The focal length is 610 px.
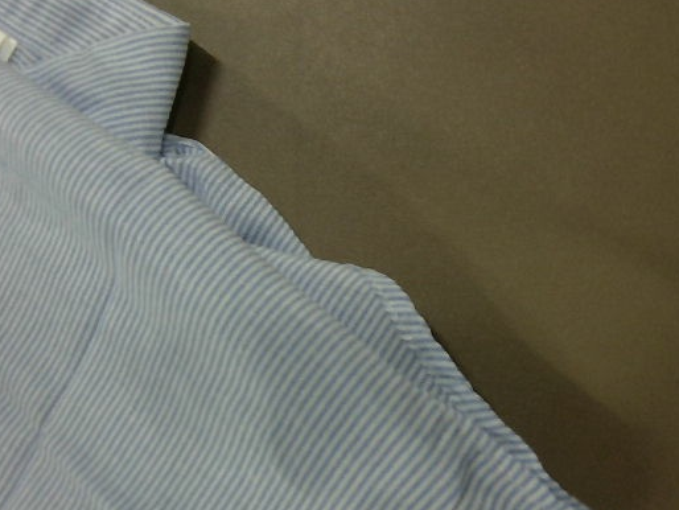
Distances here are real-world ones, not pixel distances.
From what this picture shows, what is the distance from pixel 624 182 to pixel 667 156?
13 mm

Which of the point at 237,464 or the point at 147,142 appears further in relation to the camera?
the point at 147,142

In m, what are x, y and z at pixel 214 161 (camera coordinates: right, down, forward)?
(-0.042, -0.031, 0.207)

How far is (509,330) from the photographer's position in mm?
174

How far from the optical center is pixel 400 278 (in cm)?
18.5

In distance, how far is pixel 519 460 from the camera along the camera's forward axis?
165mm

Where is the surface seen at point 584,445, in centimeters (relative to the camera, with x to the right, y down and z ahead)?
(6.6, 5.2, 16.4)

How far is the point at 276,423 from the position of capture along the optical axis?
0.18m

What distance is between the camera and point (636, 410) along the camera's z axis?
0.16m

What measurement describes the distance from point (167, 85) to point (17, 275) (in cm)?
8.7

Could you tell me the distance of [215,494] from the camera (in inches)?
7.23

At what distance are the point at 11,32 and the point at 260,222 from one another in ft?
0.45

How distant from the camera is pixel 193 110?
0.708 ft

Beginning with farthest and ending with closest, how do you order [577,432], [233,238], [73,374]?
[73,374] > [233,238] > [577,432]

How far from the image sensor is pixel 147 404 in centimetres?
19.7

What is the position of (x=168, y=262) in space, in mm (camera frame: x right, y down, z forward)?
(-52, 2, 188)

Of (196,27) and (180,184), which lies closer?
(180,184)

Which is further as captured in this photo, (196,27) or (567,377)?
(196,27)

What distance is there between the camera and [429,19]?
0.19m

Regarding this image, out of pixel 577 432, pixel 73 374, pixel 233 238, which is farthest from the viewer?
pixel 73 374

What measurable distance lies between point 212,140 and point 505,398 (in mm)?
128

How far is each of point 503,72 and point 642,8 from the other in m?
0.04

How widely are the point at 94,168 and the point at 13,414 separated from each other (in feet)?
0.31
